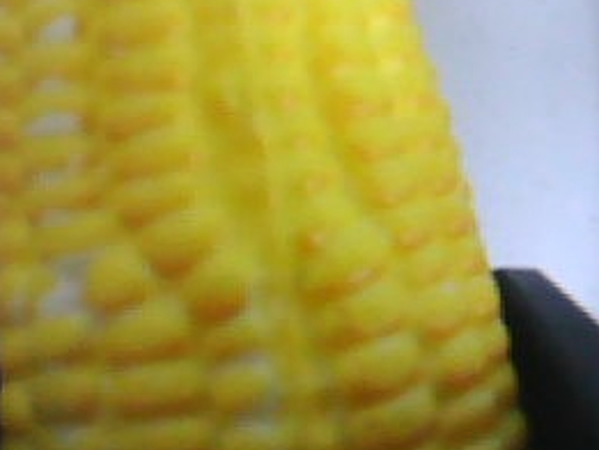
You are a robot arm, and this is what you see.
Input: Let me know the depth of pixel (297, 67). Answer in centimetres.
Output: 8.7 cm.
Input: Is pixel (469, 421) more remote from the camera than pixel (551, 70)? (Y/N)
Output: N.
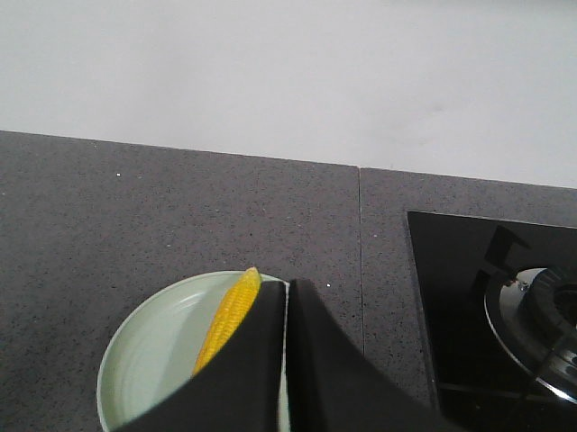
Input: Let me know the depth of pixel (22, 64). Answer in centimetres.
Output: 62.6 cm.
Input: Is pixel (384, 278) more remote from the camera than pixel (103, 382)? (Y/N)
Output: Y.
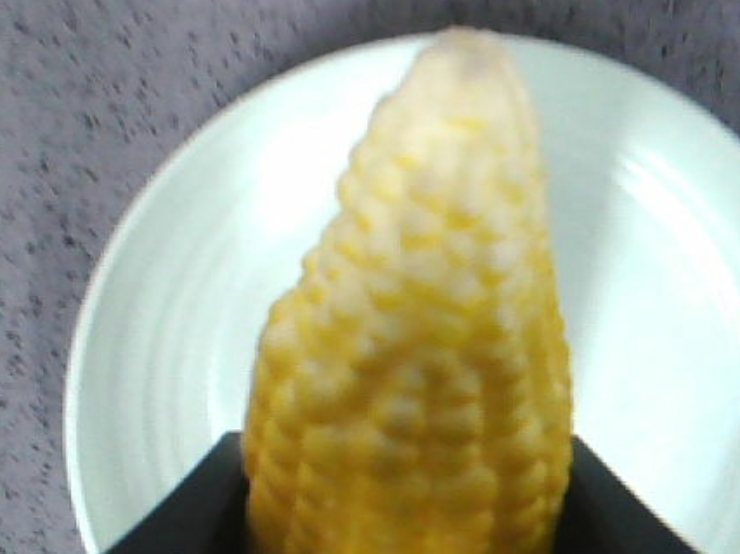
Input: Let me know the depth of pixel (739, 549). Answer in centimetres.
Output: 21.8 cm.
Input: Is pixel (451, 378) more remote from the camera than pixel (196, 329)? (Y/N)
Output: N.
